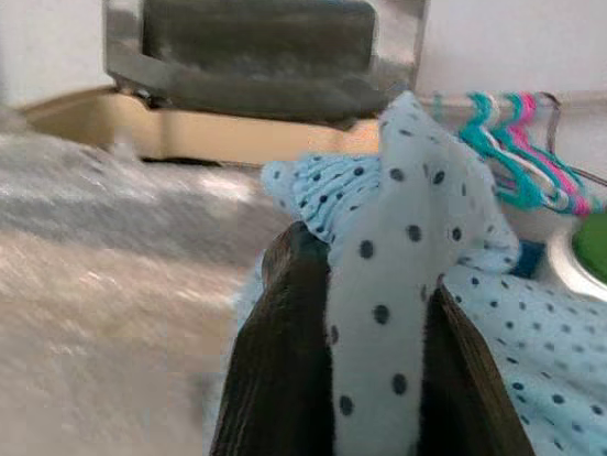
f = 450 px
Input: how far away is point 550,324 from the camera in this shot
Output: Roughly 11 cm
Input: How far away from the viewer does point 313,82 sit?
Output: Roughly 54 cm
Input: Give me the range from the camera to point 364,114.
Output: Roughly 53 cm
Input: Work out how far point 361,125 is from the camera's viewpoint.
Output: Roughly 54 cm
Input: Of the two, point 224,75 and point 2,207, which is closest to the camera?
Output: Point 2,207
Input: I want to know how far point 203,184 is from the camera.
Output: Roughly 28 cm
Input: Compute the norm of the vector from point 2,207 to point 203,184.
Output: Roughly 12 cm
